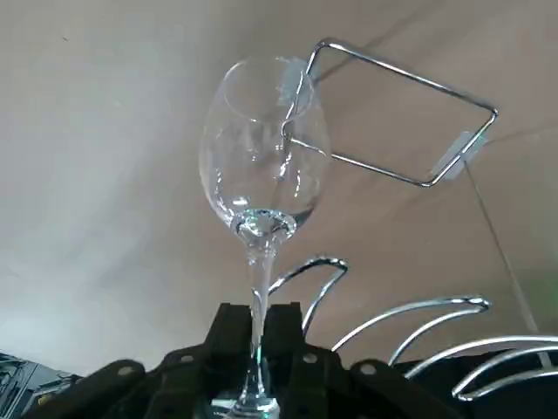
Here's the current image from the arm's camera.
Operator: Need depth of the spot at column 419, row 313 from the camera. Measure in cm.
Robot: It's 65.9 cm away.
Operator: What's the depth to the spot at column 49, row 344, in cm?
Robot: About 106.2 cm.
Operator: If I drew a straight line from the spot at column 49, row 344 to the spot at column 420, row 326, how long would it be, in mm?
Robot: About 1106 mm apart.
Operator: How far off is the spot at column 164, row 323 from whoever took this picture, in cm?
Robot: Close to 83.3 cm.
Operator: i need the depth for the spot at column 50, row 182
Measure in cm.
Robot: Approximately 48.9 cm.
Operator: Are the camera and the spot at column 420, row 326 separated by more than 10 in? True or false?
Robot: true
